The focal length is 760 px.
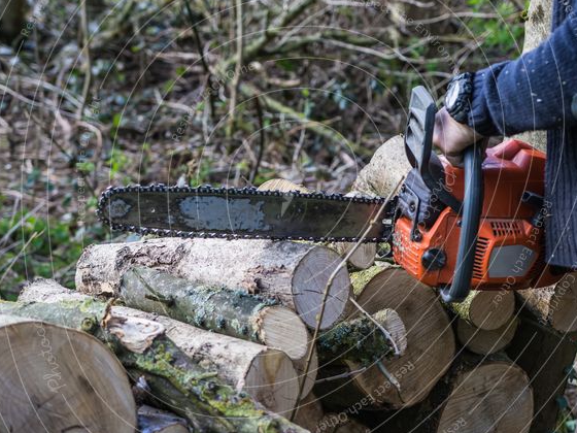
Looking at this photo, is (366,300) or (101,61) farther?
(101,61)

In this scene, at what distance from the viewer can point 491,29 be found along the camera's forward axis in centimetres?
476

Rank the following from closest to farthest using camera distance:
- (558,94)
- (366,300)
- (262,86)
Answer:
(558,94), (366,300), (262,86)

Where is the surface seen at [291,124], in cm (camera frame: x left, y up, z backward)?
(-2, 59, -487)

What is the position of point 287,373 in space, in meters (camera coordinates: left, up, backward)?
(0.00, -0.40, -1.97)

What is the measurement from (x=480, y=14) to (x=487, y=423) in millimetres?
2765

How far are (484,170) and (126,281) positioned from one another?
46.3 inches

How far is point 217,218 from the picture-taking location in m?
2.11

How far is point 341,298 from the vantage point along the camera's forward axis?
212cm

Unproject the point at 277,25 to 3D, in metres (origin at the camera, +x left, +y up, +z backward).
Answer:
(0.07, 1.29, -5.17)

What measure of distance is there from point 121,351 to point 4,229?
2.76 metres

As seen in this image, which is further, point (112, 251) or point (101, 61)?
point (101, 61)

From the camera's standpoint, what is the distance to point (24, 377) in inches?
62.5

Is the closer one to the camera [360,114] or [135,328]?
[135,328]

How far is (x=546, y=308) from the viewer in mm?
2312

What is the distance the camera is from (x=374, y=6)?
5144 mm

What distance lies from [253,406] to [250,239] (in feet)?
2.04

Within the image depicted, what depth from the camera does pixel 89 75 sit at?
4.86 meters

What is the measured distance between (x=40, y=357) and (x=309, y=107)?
362 cm

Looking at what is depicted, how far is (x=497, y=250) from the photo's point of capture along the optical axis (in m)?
1.87

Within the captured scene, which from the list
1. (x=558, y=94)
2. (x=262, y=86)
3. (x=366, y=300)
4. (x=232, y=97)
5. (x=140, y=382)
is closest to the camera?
(x=558, y=94)

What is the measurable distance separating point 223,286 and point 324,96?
3300mm

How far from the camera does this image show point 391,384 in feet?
7.39
